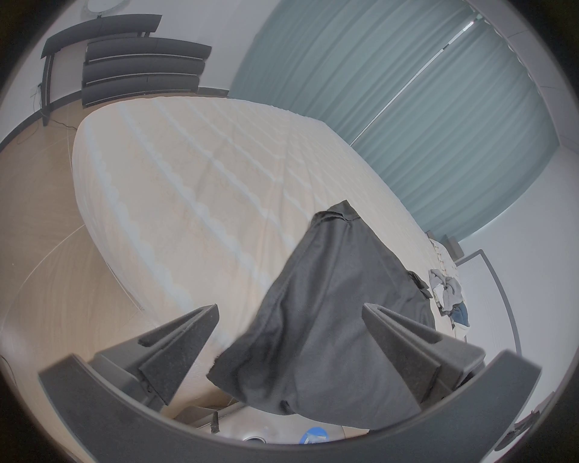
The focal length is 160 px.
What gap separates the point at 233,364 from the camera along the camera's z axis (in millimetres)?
103

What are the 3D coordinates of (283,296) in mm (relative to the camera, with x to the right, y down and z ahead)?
(-6, 72, 164)

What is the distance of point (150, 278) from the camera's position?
4.28 inches

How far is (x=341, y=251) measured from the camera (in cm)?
25.9

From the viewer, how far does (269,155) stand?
1.054 ft

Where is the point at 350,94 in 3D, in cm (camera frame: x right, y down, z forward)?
(56.5, -125.6, 108.4)

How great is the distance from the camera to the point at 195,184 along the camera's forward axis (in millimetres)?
183

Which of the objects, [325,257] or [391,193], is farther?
[391,193]

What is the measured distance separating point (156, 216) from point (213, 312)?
12.2 cm

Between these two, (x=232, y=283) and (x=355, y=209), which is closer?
(x=232, y=283)

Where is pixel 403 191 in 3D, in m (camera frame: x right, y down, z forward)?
(1.163, -0.403, 1.343)

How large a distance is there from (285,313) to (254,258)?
0.071 metres

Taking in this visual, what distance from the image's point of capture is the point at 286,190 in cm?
28.3

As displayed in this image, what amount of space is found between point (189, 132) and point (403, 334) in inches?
14.45

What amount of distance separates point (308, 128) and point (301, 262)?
71.8 cm

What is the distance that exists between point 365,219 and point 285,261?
0.309m

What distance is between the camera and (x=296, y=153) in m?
0.401

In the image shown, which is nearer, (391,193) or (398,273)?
(398,273)

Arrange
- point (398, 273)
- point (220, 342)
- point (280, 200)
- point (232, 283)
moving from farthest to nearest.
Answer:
point (398, 273), point (280, 200), point (232, 283), point (220, 342)

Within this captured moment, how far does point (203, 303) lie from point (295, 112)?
182.8cm

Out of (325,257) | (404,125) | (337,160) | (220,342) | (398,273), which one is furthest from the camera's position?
(404,125)

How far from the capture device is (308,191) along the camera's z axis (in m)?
0.322

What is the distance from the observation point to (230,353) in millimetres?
109
